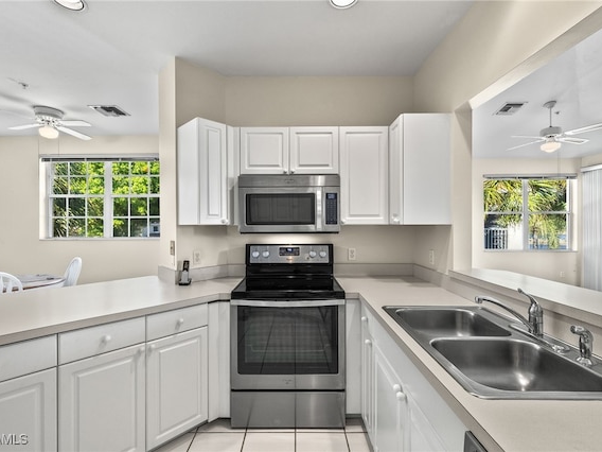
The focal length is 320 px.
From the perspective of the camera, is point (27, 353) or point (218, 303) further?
point (218, 303)

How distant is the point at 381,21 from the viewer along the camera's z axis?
2.05m

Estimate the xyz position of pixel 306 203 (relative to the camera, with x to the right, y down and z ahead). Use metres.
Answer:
(0.04, -0.17, 2.43)

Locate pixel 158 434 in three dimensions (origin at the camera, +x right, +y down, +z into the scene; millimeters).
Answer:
(-783, 1142, 1734)

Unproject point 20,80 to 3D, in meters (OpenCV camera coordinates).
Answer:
(-2.52, -1.31, 2.81)

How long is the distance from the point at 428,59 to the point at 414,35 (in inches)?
13.9

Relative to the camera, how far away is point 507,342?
4.09 ft

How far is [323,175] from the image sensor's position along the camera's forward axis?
7.93 ft

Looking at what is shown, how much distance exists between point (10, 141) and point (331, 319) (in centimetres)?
542

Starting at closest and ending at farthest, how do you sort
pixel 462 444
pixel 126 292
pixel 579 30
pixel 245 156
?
pixel 462 444, pixel 579 30, pixel 126 292, pixel 245 156

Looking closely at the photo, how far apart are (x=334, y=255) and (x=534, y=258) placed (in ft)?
18.0

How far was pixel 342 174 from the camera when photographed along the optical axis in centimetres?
250

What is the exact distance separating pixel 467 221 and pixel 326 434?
1642 millimetres

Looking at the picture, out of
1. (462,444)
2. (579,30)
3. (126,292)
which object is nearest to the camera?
(462,444)

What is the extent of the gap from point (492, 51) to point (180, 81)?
2093mm

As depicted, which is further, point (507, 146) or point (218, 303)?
point (507, 146)

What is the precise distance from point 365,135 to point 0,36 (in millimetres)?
2651

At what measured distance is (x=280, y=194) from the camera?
2.43 metres

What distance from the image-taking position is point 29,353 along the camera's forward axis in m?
1.27

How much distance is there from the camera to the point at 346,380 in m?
2.08

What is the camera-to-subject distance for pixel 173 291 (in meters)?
2.09

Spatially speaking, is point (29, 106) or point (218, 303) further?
point (29, 106)

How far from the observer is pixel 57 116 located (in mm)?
3448
